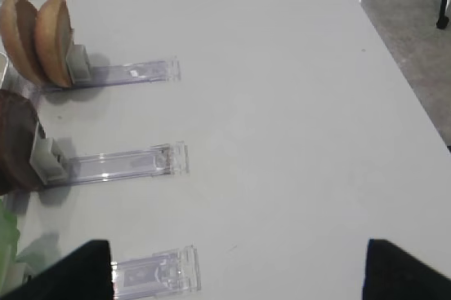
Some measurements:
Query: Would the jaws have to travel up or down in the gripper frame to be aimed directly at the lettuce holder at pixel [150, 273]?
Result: Down.
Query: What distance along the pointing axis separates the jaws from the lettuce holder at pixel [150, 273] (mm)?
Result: 185 mm.
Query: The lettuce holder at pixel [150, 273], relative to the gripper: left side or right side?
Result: Left.
